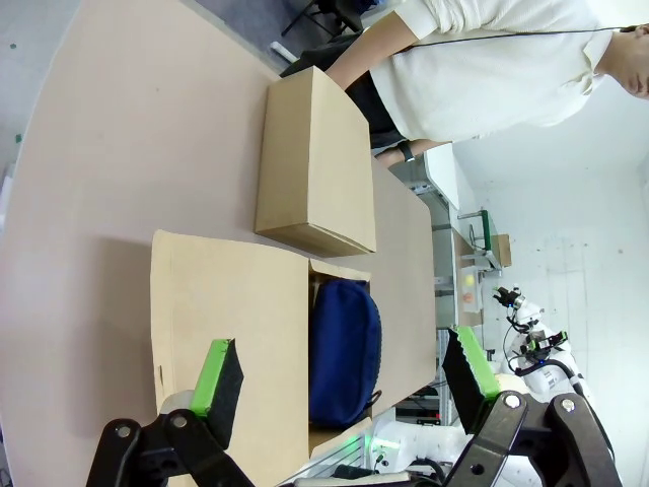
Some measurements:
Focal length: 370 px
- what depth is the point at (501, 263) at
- 2507 mm
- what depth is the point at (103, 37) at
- 294 mm
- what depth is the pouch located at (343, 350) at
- 503 mm
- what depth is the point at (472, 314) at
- 2122 mm
